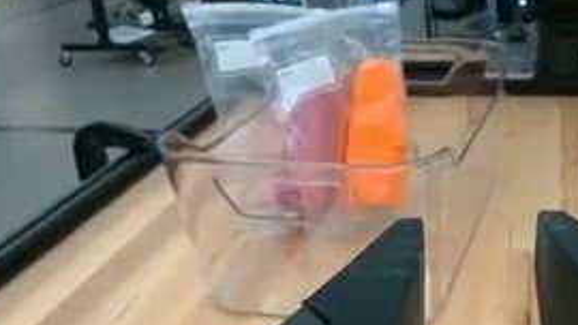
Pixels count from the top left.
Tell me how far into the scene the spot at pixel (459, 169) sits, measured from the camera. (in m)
Estimated at 0.585 m.

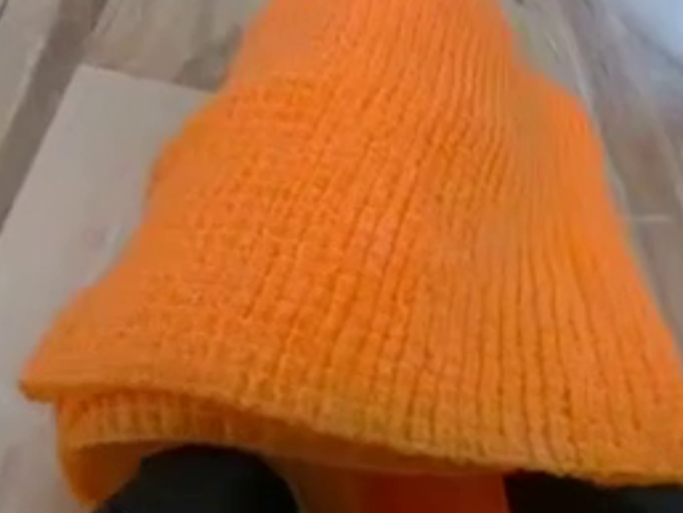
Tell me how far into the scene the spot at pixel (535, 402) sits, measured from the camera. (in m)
Estimated at 0.084 m.

